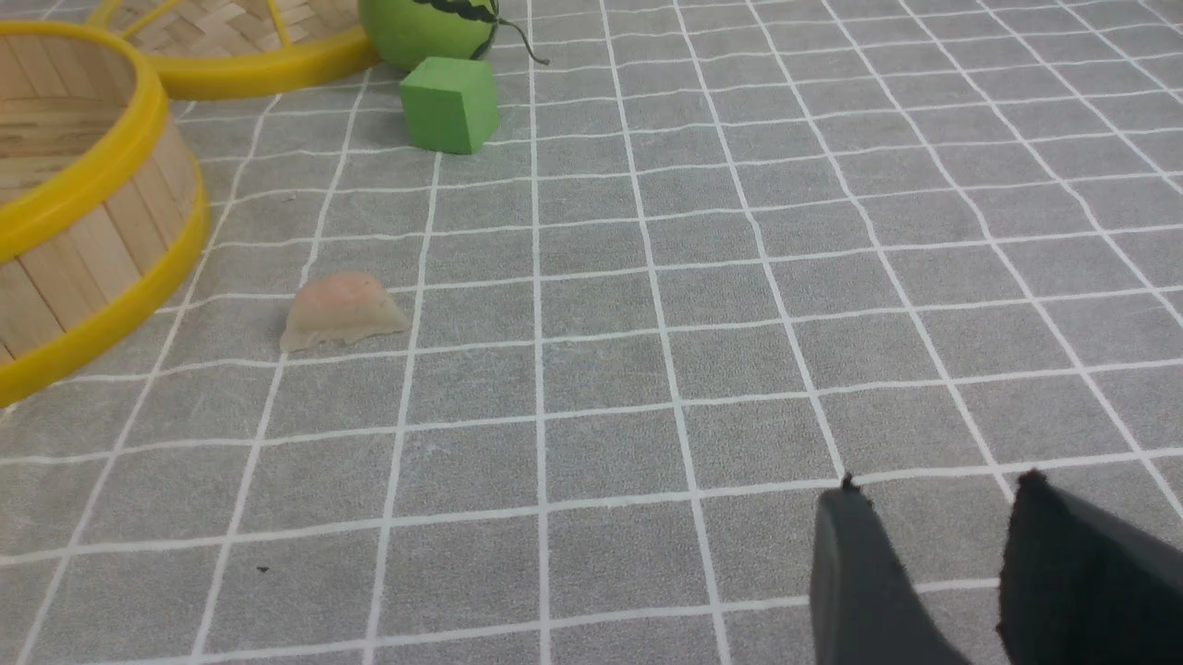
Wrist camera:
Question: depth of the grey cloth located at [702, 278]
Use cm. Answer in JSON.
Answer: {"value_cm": 34.0}

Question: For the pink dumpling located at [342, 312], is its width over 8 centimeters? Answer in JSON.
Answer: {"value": false}

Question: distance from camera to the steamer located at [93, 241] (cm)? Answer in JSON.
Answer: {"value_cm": 30.6}

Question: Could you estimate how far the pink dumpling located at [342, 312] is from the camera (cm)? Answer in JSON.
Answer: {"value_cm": 33.1}

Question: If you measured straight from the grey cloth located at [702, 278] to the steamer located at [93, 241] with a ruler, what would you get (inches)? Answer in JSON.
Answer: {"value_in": 9.0}

